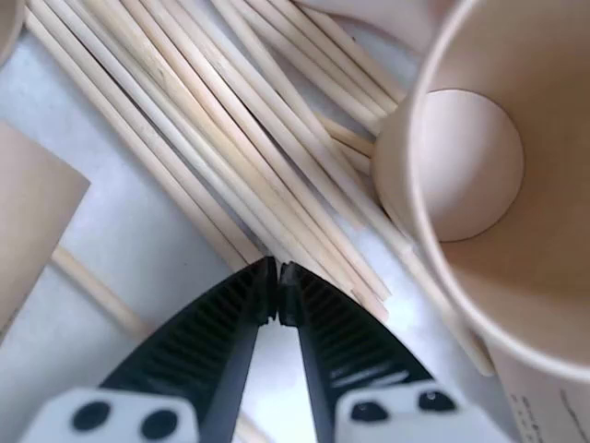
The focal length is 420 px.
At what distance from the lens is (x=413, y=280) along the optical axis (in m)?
0.149

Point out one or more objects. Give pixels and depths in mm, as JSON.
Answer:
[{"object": "open-mouthed paper cup", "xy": [461, 157], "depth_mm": 155}, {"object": "pale wooden chopsticks", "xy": [213, 138], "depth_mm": 153}]

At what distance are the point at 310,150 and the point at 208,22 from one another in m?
0.064

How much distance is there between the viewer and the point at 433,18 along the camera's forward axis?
0.447 feet

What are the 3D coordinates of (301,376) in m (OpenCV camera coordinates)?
(0.004, 0.054, 0.142)

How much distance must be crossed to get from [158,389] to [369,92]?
0.404 feet

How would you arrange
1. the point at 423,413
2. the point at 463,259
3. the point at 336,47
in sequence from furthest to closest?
the point at 336,47 → the point at 463,259 → the point at 423,413

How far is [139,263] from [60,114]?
2.48 inches

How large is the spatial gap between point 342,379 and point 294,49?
12.4cm

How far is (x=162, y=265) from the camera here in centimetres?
14.6

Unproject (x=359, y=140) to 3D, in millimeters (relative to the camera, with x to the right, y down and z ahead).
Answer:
(26, -28, 154)

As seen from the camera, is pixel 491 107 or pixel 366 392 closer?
pixel 366 392

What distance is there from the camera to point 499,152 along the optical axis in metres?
0.156

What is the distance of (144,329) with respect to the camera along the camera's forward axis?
0.141 metres

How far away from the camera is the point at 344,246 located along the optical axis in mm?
145

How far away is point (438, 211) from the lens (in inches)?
6.00

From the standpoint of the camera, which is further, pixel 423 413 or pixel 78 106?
pixel 78 106

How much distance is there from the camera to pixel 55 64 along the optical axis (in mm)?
158
